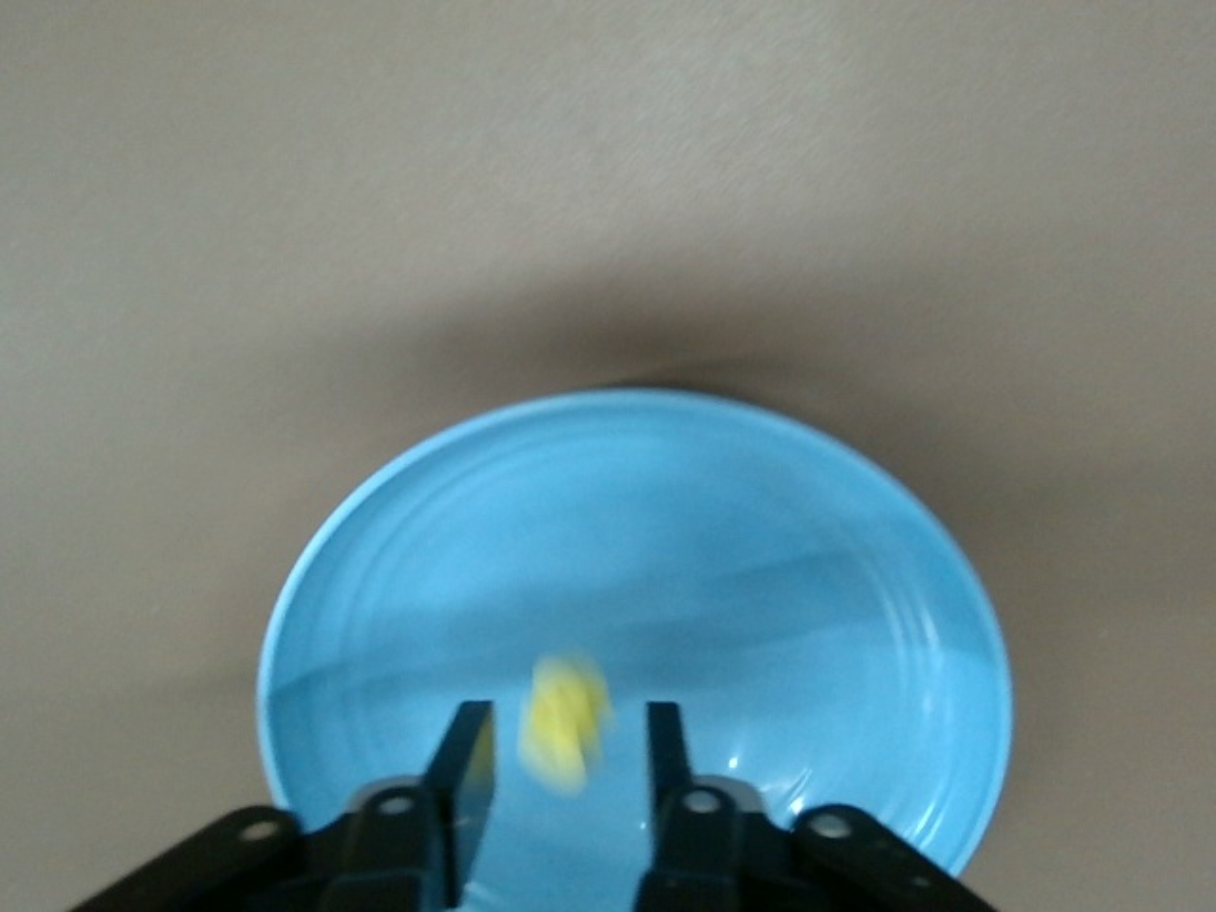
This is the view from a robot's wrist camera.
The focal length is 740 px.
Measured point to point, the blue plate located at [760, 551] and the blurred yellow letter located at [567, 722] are 7 cm apart.
